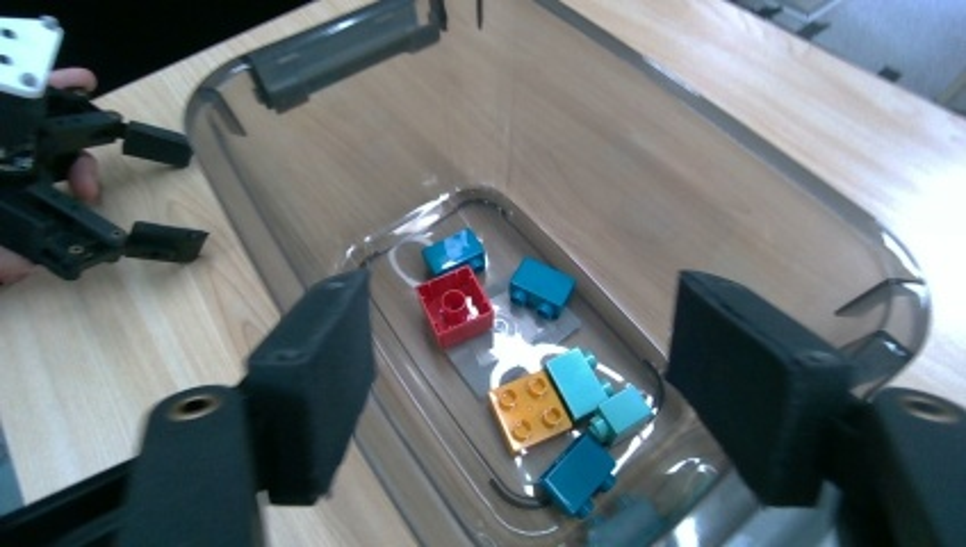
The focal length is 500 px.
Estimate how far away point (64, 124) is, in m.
0.28
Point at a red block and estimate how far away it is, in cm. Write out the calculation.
Location: (452, 308)
Edges: (442, 274), (470, 339)
Size in pixels = √((470 − 442)² + (339 − 274)²) = 71 px
Actual size ≈ 3.7 cm
Depth = focal length × actual size ÷ size in pixels = 500 × 3.7 ÷ 71 = 26.1 cm
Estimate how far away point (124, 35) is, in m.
0.54
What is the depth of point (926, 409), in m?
0.06
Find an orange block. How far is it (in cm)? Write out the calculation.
Location: (529, 409)
Edges: (515, 379), (543, 441)
Size in pixels = √((543 − 515)² + (441 − 379)²) = 68 px
Actual size ≈ 3.2 cm
Depth = focal length × actual size ÷ size in pixels = 500 × 3.2 ÷ 68 = 23.5 cm
